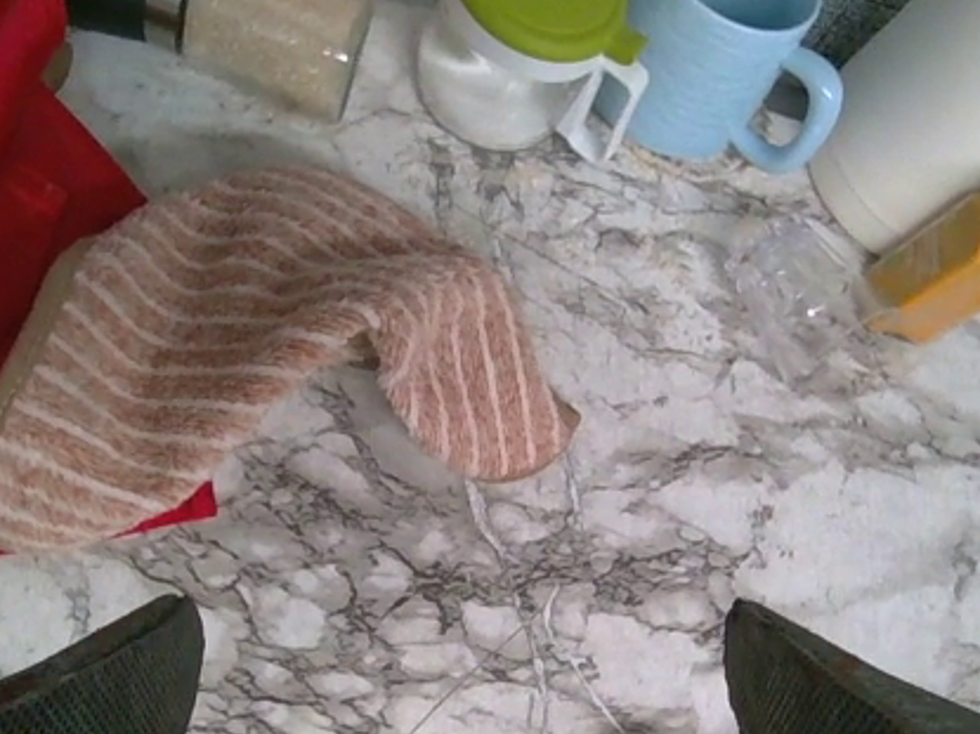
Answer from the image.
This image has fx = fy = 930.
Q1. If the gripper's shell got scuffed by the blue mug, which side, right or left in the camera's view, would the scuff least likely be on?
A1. Left

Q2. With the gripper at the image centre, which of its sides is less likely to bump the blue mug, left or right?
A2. Left

